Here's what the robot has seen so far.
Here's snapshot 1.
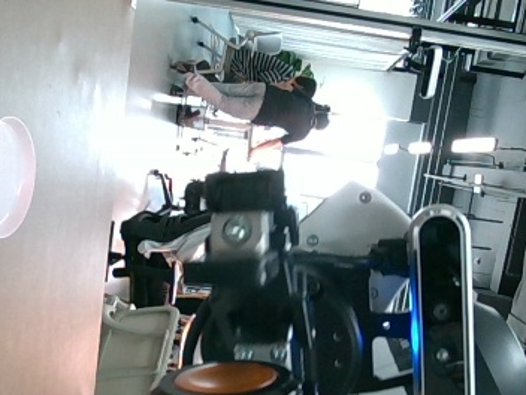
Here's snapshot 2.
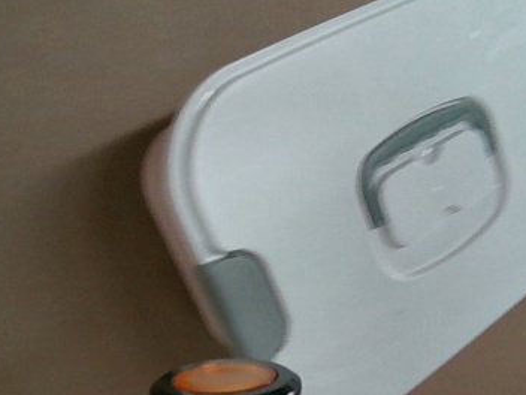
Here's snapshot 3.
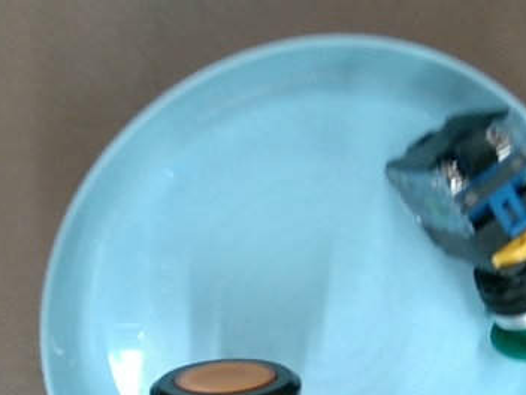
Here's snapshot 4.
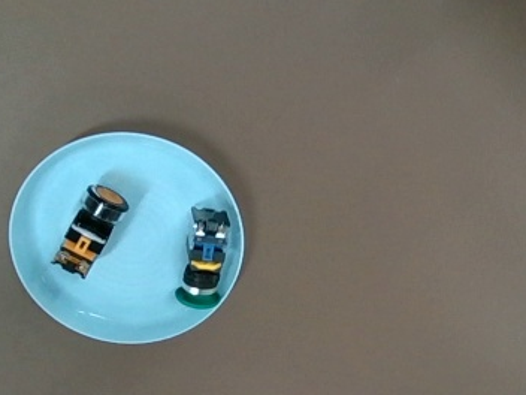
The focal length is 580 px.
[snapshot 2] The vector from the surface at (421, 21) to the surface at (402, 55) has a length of 28 mm.
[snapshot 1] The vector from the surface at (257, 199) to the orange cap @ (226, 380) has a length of 77 mm.
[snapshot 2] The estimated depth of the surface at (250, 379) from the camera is 142 mm.
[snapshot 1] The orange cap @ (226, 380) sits 138 mm from the camera.
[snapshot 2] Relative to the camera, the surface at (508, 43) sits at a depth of 421 mm.
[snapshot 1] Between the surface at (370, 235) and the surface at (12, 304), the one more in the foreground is the surface at (370, 235).
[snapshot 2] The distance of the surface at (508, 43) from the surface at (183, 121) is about 256 mm.
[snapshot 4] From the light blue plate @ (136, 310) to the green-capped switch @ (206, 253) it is 97 mm.
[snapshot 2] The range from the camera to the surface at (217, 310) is 319 mm.
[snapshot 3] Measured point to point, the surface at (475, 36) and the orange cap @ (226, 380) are 139 mm apart.
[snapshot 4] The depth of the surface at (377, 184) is 498 mm.
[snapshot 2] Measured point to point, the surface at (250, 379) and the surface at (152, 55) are 348 mm apart.
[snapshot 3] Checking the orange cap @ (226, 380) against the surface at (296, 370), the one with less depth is the orange cap @ (226, 380).
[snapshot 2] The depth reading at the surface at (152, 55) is 446 mm.
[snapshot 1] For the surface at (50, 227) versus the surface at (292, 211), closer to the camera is the surface at (292, 211).
